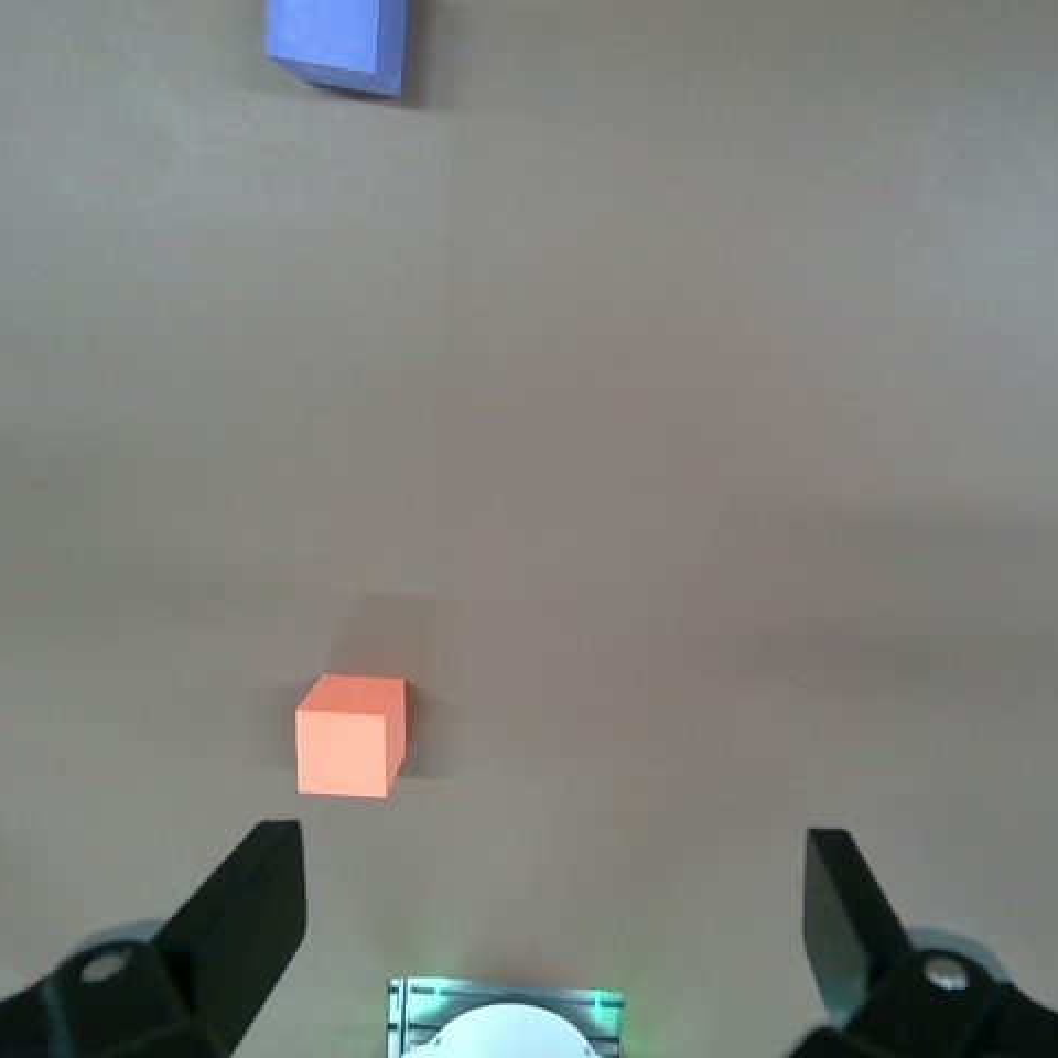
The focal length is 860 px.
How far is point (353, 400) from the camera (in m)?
0.57
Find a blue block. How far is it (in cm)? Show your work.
Location: (331, 42)
Opposite edges: (267, 48), (404, 48)
Size in pixels = 404 - 267 = 137 px
Actual size ≈ 7.7 cm
Depth = focal length · actual size / size in pixels = 860 · 7.7 / 137 = 48.3 cm
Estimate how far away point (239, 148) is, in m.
0.52
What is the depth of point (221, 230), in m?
0.54
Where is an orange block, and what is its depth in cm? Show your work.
Location: (351, 717)
Opposite edges: (350, 677), (350, 794)
Size in pixels = 794 - 677 = 117 px
Actual size ≈ 8.1 cm
Depth = focal length · actual size / size in pixels = 860 · 8.1 / 117 = 59.5 cm
